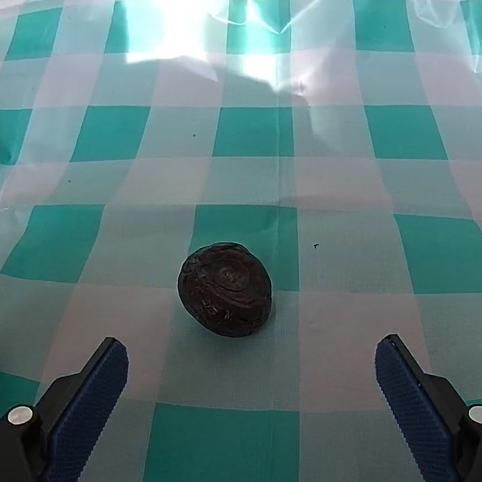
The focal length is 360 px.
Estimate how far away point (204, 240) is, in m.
0.19
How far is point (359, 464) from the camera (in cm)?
10.9
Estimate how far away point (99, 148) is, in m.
0.25
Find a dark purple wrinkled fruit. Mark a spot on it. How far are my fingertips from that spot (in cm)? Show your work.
Where the fingertips would meet: at (256, 346), depth ≈ 12.9 cm
Dark purple wrinkled fruit: at (223, 285), depth ≈ 13.9 cm
Forward = object depth - fingertip depth = 13.9 - 12.9 = 1.0 cm
Right of the fingertips ≈ -1.3 cm
Down from the fingertips ≈ -2.2 cm
Total distance = √(forward² + right² + down²) = √(1.0² + (-1.3)² + (-2.2)²) = 2.7 cm
